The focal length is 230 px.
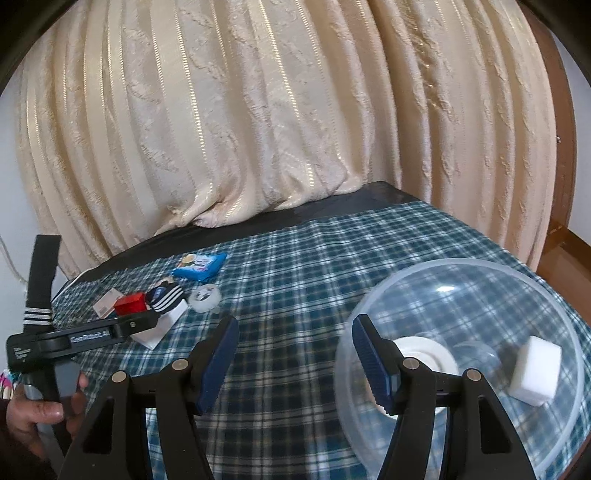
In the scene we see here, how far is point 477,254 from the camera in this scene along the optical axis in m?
0.240

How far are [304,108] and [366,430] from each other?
57.1 cm

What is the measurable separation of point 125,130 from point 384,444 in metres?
0.714

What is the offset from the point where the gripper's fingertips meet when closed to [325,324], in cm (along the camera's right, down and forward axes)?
(2.7, 2.7, 8.7)

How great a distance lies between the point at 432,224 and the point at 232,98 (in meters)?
0.492

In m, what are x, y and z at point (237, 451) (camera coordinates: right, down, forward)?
(-0.044, 0.142, 0.120)

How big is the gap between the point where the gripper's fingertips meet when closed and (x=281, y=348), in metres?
0.087

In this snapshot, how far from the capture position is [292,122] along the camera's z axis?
0.448 metres

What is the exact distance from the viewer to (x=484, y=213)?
658mm

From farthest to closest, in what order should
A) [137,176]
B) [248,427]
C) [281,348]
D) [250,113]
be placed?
[137,176]
[250,113]
[281,348]
[248,427]

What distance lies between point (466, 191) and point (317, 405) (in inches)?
32.77

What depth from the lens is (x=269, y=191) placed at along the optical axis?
0.454 metres

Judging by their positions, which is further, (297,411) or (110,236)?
(110,236)

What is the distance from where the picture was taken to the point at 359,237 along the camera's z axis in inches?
13.47

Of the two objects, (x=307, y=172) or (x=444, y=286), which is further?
(x=307, y=172)

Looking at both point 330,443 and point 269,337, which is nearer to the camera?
point 330,443

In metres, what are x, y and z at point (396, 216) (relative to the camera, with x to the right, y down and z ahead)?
(0.181, -0.078, 0.379)

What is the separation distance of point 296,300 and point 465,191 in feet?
2.499

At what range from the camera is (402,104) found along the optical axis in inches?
16.91

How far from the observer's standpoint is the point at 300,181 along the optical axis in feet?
1.641

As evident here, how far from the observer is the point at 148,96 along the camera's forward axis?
34.6cm

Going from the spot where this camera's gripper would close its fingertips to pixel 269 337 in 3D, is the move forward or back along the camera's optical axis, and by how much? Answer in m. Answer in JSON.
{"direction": "forward", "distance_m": 0.086}

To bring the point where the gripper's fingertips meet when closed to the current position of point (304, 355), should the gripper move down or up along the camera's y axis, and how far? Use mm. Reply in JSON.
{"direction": "down", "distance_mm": 48}

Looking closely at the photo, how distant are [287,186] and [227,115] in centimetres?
23.1

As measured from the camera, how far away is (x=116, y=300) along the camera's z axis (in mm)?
297

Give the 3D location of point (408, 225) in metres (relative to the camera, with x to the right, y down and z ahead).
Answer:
(0.185, -0.058, 0.344)

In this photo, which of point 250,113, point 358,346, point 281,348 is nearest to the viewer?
point 358,346
